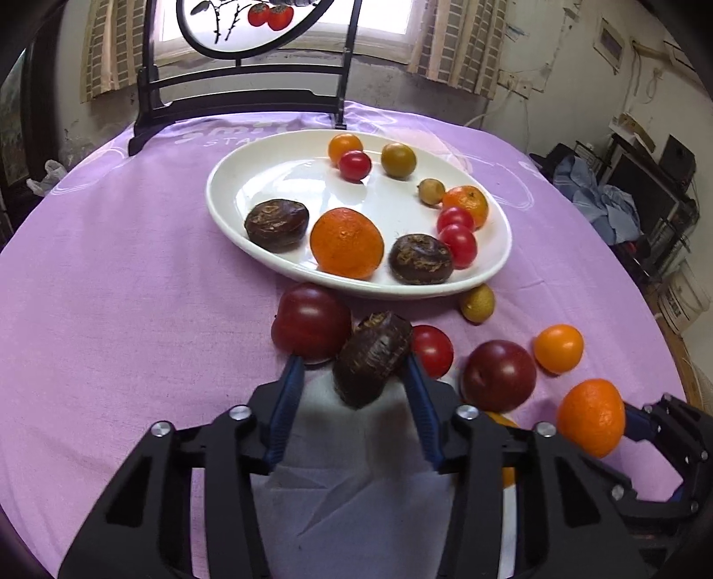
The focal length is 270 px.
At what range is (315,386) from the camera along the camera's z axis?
0.130 m

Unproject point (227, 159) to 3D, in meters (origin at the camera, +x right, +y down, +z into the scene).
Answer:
(-0.110, -0.117, 0.202)

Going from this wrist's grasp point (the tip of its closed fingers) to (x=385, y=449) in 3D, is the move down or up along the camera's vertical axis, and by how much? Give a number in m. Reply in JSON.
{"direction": "down", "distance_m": 0.039}

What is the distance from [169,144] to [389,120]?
0.380 meters

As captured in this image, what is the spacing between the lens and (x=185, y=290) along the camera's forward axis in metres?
0.151

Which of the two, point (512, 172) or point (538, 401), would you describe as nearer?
point (538, 401)

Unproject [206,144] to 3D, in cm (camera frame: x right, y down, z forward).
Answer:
(-19.2, -19.5, 28.4)

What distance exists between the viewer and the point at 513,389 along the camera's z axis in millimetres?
110

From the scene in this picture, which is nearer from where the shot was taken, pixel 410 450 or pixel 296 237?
pixel 410 450

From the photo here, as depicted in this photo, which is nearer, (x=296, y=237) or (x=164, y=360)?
(x=164, y=360)

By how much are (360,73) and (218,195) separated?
0.961 m

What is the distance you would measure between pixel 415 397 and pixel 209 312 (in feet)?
0.399

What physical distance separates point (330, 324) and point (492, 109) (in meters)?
1.235

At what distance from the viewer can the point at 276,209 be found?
0.536 feet

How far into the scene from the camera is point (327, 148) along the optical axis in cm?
26.2

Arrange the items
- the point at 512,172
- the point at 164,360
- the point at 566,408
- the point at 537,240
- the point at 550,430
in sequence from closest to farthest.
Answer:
the point at 550,430 < the point at 566,408 < the point at 164,360 < the point at 537,240 < the point at 512,172

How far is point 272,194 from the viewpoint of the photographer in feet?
0.718

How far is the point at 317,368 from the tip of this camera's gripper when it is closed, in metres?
0.019

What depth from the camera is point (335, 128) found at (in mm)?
344

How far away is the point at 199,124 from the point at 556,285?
557mm

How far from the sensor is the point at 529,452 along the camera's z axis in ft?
0.199

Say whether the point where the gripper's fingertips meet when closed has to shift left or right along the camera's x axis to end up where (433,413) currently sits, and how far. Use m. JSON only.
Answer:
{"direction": "right", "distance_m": 0.026}

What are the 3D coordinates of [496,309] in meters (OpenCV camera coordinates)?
(0.107, 0.012, 0.183)

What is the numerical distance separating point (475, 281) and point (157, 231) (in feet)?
0.777

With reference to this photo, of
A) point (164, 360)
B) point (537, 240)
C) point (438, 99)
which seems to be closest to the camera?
point (164, 360)

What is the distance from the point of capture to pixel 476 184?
250 millimetres

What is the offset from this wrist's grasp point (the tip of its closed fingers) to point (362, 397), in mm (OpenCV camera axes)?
(4, 9, -20)
